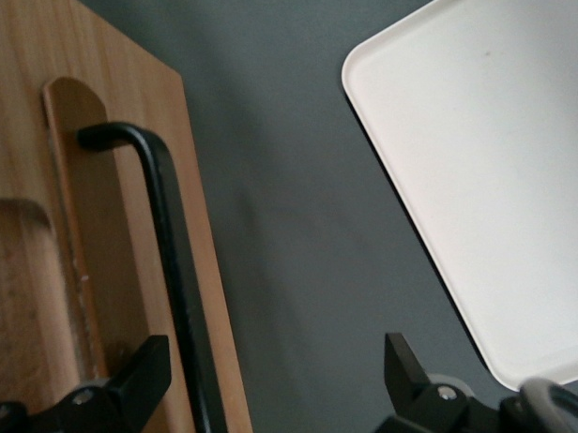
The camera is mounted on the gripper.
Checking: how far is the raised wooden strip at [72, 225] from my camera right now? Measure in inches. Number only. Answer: 5.4
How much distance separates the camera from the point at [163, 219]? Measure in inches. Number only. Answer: 5.5
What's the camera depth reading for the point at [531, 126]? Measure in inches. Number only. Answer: 13.4
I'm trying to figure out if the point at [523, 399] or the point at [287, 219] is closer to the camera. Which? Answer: point at [523, 399]
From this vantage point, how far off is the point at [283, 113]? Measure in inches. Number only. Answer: 15.6
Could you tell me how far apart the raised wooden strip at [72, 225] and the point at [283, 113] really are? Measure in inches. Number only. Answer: 11.6
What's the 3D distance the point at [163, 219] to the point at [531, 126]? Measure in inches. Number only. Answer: 14.1
